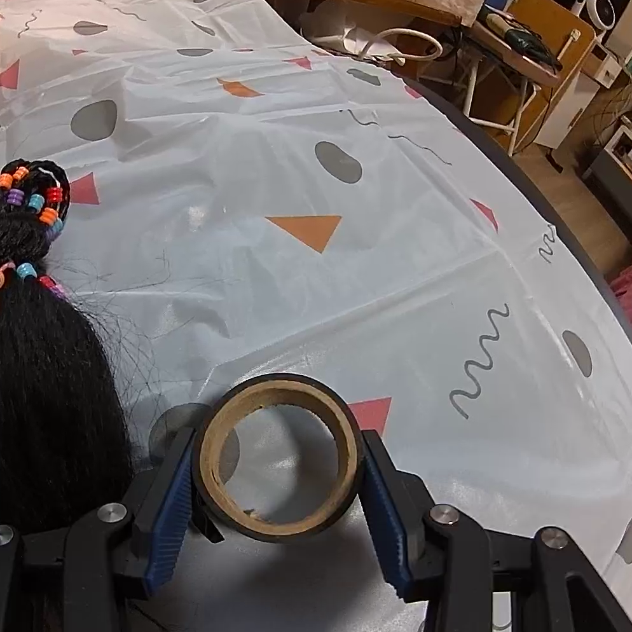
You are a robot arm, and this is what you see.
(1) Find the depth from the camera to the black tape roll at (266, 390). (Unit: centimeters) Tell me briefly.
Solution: The depth is 11.1 cm.
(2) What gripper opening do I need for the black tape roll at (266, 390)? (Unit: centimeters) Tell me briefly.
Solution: Just about 4.6 cm.
